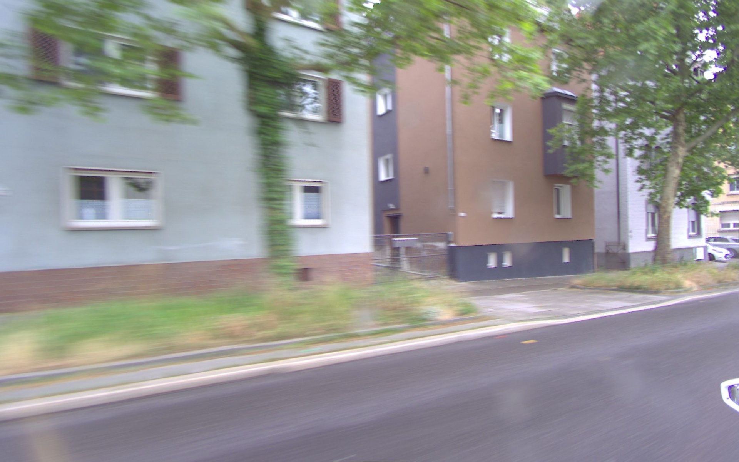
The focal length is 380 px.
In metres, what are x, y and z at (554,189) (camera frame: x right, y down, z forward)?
(9.16, -2.13, 19.01)

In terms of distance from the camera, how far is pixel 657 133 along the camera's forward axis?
14983 millimetres

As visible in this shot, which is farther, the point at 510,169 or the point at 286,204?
the point at 510,169

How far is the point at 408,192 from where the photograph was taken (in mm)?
17114

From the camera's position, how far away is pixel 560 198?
18.7m

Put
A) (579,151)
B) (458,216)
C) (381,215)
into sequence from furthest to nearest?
(381,215) → (458,216) → (579,151)

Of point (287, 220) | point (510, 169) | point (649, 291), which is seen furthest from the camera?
point (510, 169)

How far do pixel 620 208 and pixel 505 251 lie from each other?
10.2 m

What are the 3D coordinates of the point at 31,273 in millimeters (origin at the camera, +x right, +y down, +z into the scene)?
(-7499, 828, 8342)

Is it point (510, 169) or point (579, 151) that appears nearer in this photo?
point (579, 151)

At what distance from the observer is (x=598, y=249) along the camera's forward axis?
22.8 m

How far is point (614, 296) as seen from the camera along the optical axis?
9256mm

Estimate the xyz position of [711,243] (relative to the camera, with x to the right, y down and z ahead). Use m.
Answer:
(26.70, 0.72, 29.79)

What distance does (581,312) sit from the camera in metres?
7.32

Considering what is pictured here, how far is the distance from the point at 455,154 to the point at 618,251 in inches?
537

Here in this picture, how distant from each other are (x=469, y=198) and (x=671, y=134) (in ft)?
22.3

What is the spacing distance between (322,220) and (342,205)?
2.67 ft

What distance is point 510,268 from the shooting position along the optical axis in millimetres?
16194

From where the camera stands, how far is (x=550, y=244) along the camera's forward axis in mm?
17670

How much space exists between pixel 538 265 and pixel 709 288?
7.10 metres

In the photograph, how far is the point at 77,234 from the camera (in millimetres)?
8768

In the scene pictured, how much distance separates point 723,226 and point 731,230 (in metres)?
0.66

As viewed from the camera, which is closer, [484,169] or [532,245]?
[484,169]
